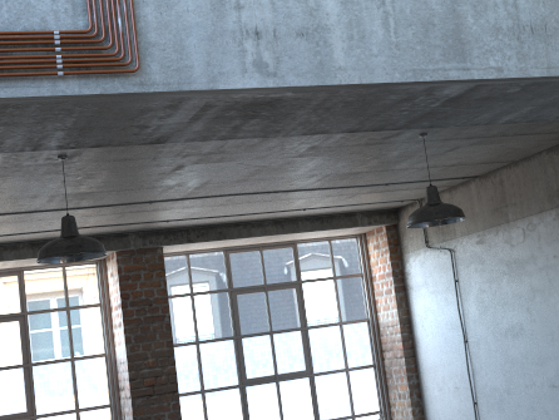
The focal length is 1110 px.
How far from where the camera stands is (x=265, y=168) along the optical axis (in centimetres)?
988

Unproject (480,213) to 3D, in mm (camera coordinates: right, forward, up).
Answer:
(2222, 12166, -43)

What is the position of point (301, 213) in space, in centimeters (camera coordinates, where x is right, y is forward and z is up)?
(27, 1344, -4)

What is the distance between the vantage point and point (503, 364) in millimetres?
11980

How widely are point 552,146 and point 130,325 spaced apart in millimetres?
5283

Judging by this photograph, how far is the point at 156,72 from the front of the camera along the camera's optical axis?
477 centimetres

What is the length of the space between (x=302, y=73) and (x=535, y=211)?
6628mm

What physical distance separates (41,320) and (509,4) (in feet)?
30.3

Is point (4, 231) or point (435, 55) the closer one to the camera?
point (435, 55)

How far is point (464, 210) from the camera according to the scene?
41.1ft

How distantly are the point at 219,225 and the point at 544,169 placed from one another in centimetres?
422

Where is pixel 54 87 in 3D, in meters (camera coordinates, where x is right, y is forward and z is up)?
(-0.92, 4.62, 0.51)

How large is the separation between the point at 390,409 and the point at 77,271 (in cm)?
438

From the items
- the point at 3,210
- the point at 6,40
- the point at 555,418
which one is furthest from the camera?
the point at 555,418

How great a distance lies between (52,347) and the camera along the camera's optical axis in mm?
13431

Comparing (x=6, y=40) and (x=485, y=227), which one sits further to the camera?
(x=485, y=227)

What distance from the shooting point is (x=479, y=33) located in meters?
5.32

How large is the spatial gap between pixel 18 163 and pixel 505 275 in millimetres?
5649

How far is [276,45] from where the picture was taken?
4.97m

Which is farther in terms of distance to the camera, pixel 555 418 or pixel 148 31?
pixel 555 418

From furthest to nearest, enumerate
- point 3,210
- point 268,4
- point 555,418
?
1. point 555,418
2. point 3,210
3. point 268,4

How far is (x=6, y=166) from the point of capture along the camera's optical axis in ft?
27.3

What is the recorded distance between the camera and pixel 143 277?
516 inches
